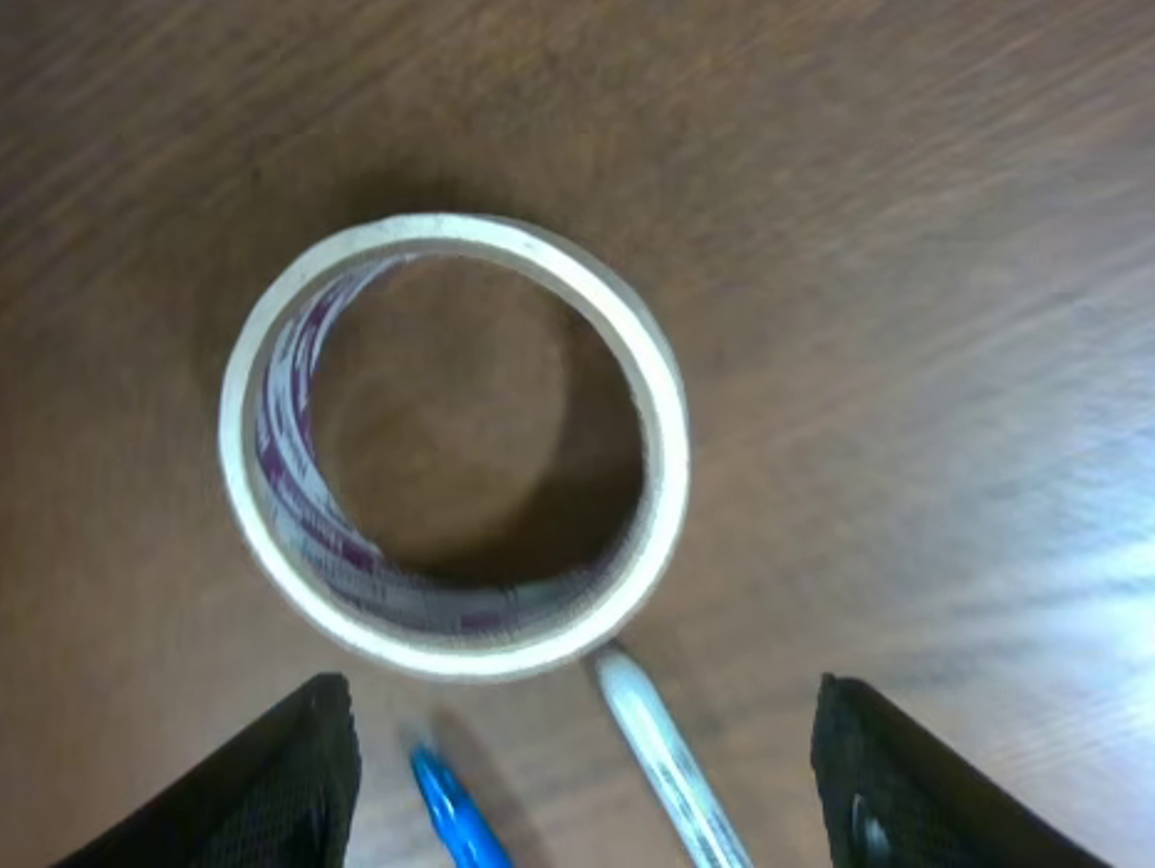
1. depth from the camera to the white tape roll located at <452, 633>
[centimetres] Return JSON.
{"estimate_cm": 17}
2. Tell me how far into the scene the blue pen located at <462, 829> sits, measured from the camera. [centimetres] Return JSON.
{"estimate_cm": 19}
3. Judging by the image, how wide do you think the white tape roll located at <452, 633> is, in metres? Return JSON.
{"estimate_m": 0.09}
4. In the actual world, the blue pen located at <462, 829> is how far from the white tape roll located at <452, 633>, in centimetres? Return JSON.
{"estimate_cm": 6}
